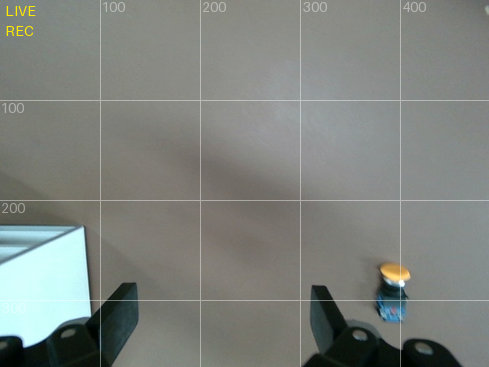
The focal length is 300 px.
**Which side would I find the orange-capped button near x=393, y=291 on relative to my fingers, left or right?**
Right.

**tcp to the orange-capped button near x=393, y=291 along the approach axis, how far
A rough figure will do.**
Approximately 255 millimeters.

